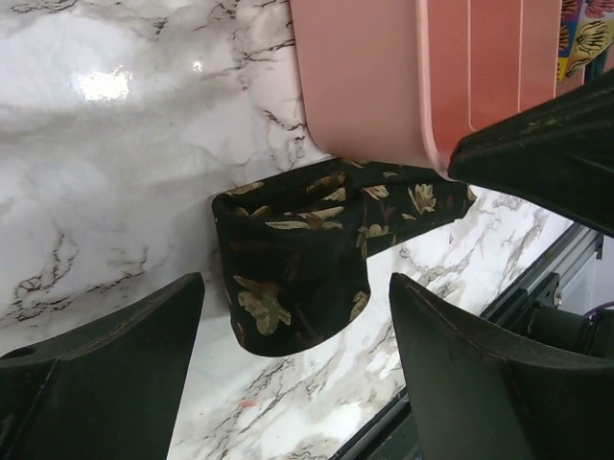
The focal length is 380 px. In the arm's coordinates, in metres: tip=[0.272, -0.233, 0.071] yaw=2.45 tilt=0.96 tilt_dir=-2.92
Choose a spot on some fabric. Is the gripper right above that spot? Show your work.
Fabric: pixel (299, 230)
Where the gripper would land: (289, 280)
Offset right in the image ≈ 0.003 m
Offset up in the image ≈ 0.020 m
Image right, in the arm's axes = (cos(yaw), sin(yaw)) = (cos(2.45), sin(2.45)) = (-0.770, 0.638)
Image up, in the arm's axes = (-sin(yaw), cos(yaw)) = (-0.638, -0.770)
Move = offset right × image right + offset up × image up = 0.003 × (-0.770, 0.638) + 0.020 × (-0.638, -0.770) = (-0.015, -0.013) m
Goal = tip + move = (0.272, -0.233) + (-0.015, -0.013) = (0.257, -0.246) m
Length of the move = √((-0.015)² + (-0.013)²) = 0.01985 m
Lined up (within 0.02 m)? 0.01985 < 0.02, so yes
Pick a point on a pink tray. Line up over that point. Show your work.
Pink tray: pixel (401, 76)
Where the gripper would land: (289, 280)
Offset right in the image ≈ 0.038 m
Offset up in the image ≈ 0.080 m
Image right, in the arm's axes = (cos(yaw), sin(yaw)) = (cos(2.45), sin(2.45)) = (-0.770, 0.638)
Image up, in the arm's axes = (-sin(yaw), cos(yaw)) = (-0.638, -0.770)
Move = offset right × image right + offset up × image up = 0.038 × (-0.770, 0.638) + 0.080 × (-0.638, -0.770) = (-0.080, -0.037) m
Goal = tip + move = (0.272, -0.233) + (-0.080, -0.037) = (0.192, -0.270) m
Length of the move = √((-0.080)² + (-0.037)²) = 0.088 m
Lined up to begin with (within 0.02 m)? 0.088 ≥ 0.02, so no
